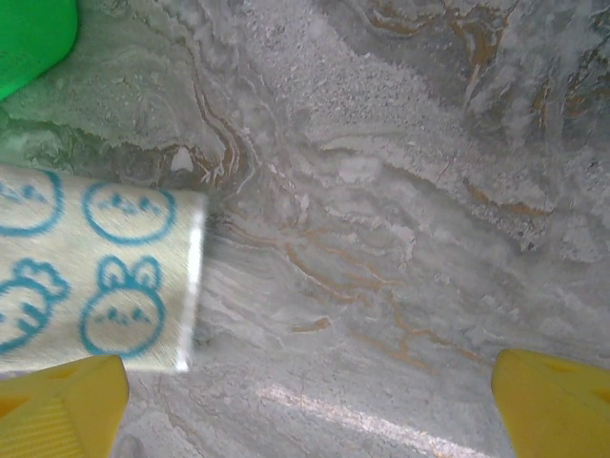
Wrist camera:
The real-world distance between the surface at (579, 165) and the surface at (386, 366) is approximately 5.1 inches.
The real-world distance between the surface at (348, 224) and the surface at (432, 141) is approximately 2.4 inches.
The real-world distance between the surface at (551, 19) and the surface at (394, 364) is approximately 7.1 inches.
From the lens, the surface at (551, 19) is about 6.6 inches away.
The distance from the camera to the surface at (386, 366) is 7.6 inches.
